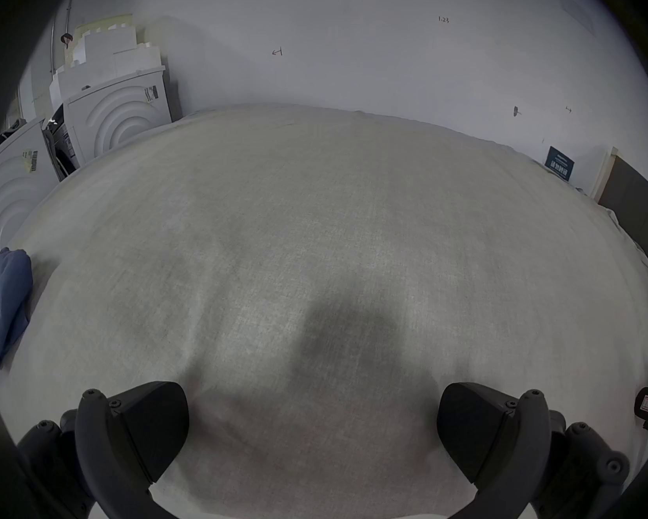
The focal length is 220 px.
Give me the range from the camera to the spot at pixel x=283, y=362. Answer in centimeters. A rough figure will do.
9 cm.
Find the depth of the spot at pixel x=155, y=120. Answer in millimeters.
741 mm.
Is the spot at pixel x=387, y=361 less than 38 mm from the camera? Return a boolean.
False
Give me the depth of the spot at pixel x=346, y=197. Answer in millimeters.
186 mm.
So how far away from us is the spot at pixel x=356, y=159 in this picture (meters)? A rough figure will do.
0.26 m.
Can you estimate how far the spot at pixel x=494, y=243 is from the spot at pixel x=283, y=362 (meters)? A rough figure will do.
0.19 m.
